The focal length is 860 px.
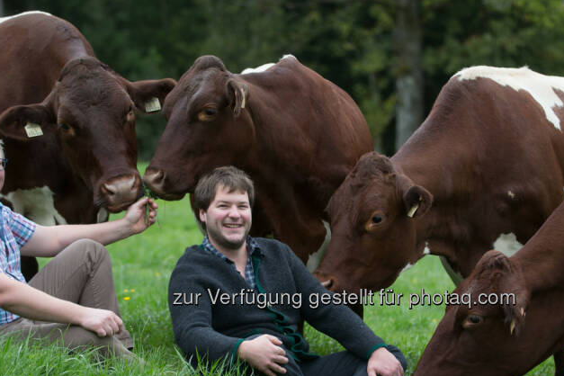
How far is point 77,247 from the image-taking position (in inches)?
209

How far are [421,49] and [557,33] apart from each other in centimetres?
519

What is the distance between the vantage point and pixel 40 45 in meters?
7.12

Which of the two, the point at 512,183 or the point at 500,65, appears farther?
the point at 500,65

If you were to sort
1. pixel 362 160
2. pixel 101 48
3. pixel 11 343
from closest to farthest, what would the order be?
1. pixel 11 343
2. pixel 362 160
3. pixel 101 48

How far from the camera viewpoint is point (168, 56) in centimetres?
4216

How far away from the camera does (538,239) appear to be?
5116 millimetres

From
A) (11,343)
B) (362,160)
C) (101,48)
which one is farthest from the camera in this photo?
(101,48)

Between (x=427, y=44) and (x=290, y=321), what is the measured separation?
93.3ft

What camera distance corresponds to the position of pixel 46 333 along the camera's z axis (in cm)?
495

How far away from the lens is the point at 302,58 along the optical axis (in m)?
35.3

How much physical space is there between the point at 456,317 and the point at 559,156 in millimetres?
2308

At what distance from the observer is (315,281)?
17.3 feet

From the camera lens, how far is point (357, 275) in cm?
570

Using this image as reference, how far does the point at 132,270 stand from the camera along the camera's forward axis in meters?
10.8

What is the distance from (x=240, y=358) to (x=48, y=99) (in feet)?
9.00

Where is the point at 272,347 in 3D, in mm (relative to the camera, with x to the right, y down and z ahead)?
(-55, 880, 4747)

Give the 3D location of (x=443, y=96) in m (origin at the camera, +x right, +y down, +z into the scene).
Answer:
(1.27, -0.72, 6.75)

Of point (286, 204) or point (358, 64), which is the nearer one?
point (286, 204)

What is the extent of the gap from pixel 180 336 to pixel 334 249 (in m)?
1.30

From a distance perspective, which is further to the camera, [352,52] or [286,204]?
[352,52]

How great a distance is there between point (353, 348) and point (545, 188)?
225cm

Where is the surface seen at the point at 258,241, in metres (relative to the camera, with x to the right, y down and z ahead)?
(-0.14, 0.33, 5.31)
